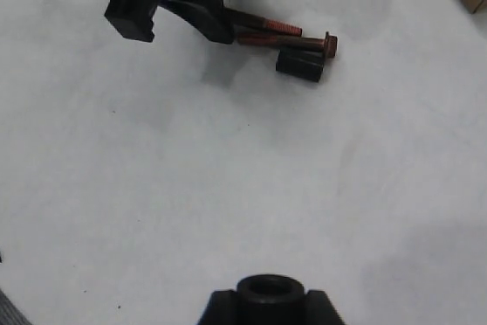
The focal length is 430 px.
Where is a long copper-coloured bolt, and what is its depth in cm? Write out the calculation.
Position in the image: (326, 45)
Edges: (256, 45), (337, 45)
Size in the image = 337 - 256 = 81 px
Actual size ~ 5.9 cm
Depth = focal length * actual size / size in the image = 430 * 5.9 / 81 = 31.3 cm
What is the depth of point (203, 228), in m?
0.297
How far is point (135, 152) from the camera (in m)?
0.304
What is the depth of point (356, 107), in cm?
31.7
